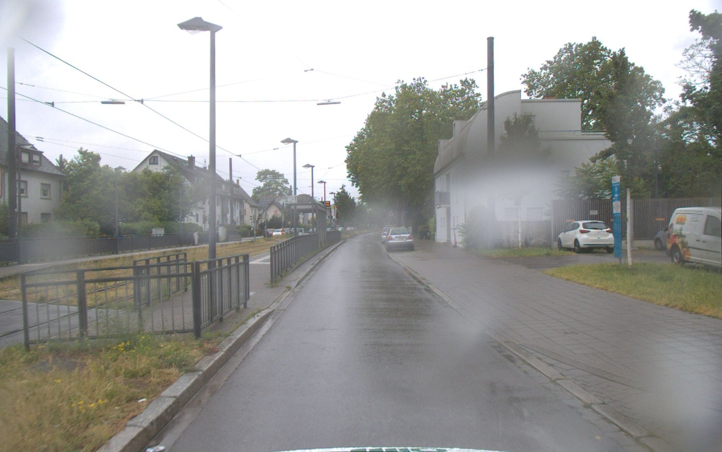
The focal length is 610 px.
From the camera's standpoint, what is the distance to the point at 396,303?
40.9ft

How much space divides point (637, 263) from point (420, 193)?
42.3m

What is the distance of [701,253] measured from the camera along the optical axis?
17.7 meters

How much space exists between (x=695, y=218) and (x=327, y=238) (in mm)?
28312

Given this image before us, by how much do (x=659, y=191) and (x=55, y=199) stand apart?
56179mm

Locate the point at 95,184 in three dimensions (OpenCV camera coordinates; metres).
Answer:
(-27.45, -3.63, 61.34)

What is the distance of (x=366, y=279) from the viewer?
17656 mm

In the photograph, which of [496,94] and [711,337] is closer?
[711,337]

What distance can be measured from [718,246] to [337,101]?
2150 centimetres

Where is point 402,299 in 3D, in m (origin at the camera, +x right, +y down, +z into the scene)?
(0.78, 1.59, 13.14)

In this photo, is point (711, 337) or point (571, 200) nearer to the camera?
point (711, 337)

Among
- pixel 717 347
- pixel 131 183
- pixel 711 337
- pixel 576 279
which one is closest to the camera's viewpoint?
pixel 717 347

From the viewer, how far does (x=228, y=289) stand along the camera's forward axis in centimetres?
963

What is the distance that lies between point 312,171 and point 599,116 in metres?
18.8

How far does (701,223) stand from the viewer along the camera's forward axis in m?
17.8

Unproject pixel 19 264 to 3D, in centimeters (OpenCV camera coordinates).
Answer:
(-1334, 153, 2331)

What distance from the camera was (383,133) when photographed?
197 feet

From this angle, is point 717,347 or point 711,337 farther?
point 711,337

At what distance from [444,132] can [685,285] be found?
46.4 m

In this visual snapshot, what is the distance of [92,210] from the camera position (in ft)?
196

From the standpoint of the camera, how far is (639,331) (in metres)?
8.47

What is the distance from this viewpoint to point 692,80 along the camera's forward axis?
12073 mm

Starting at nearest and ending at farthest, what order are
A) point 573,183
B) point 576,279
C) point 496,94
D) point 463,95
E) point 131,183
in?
point 576,279
point 573,183
point 496,94
point 131,183
point 463,95
